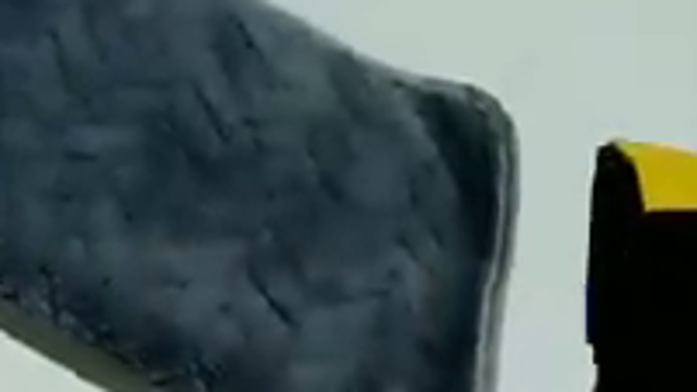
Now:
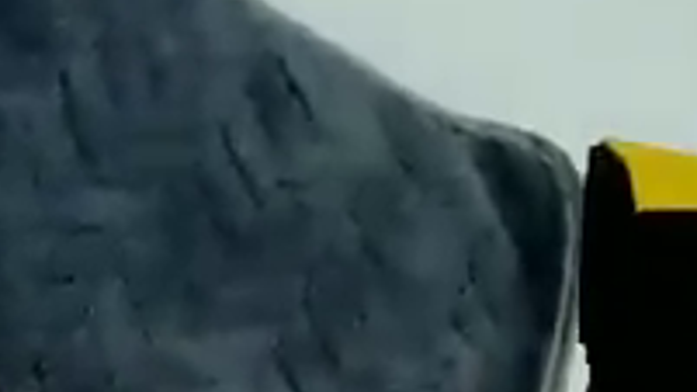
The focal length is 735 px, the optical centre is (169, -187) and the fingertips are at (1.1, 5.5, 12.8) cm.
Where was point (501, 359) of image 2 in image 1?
[446, 276]
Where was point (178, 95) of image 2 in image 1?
[152, 49]
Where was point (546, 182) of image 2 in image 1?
[480, 125]
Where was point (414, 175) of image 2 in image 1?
[359, 117]
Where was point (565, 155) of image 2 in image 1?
[497, 104]
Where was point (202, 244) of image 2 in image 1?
[180, 171]
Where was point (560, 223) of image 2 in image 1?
[492, 161]
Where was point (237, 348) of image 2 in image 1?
[213, 257]
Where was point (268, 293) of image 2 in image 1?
[238, 212]
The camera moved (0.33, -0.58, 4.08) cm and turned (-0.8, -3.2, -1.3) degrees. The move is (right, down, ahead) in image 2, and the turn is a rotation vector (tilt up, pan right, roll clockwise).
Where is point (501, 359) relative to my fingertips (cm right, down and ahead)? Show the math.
Same point in image 1: (446, 276)
Lens distortion: too large to triangulate
Estimated depth: about 15.8 cm
Right of the camera: about 10.0 cm
Down from the camera: about 16.4 cm
From the fingertips = (right, down, depth) - fingertips = (10.0, 16.4, 15.8) - (1.1, 5.5, 12.8) = (8.9, 10.9, 3.0) cm
Would closing now pinch that exact spot? no
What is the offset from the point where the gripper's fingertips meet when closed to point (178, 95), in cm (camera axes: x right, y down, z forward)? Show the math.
Same point in image 1: (152, 49)
Lens distortion: too large to triangulate
Estimated depth: about 21.6 cm
Right of the camera: about 0.3 cm
Down from the camera: about 8.8 cm
From the fingertips = (right, down, depth) - fingertips = (0.3, 8.8, 21.6) - (1.1, 5.5, 12.8) = (-0.8, 3.3, 8.8) cm
Would closing now pinch that exact spot? no
